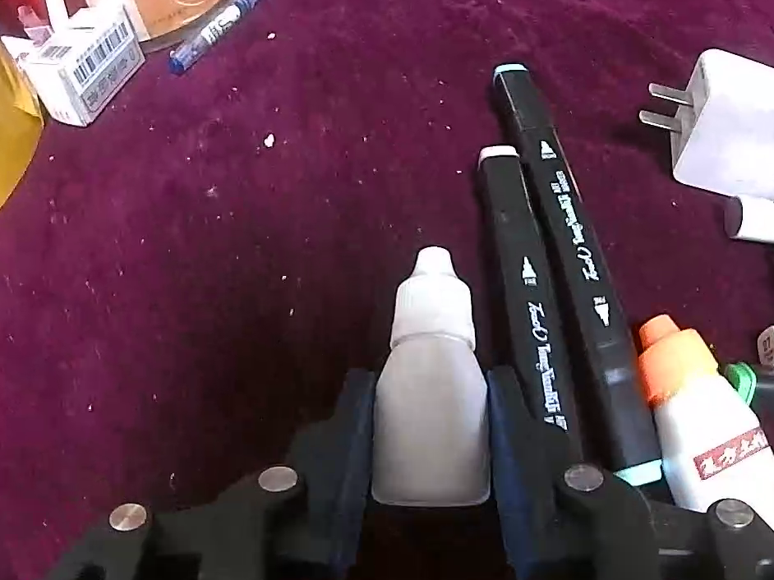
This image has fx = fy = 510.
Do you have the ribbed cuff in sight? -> No.
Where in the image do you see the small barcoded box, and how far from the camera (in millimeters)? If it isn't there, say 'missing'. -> (85, 73), 173 millimeters
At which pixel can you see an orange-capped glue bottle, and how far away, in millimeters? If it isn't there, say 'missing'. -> (713, 418), 101 millimeters
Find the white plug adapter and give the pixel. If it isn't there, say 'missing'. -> (750, 139)
